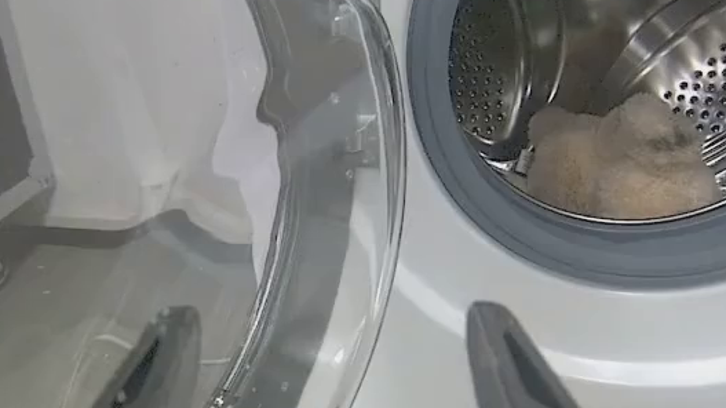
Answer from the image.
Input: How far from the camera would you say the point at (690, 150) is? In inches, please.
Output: ~24 inches.
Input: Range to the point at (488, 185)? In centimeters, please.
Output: ~52 centimeters.
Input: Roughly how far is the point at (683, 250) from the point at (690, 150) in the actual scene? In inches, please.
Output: ~5 inches.
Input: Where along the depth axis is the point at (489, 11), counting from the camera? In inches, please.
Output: ~32 inches.
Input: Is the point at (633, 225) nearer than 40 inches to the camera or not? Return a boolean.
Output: True
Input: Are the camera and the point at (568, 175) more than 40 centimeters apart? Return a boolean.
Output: True
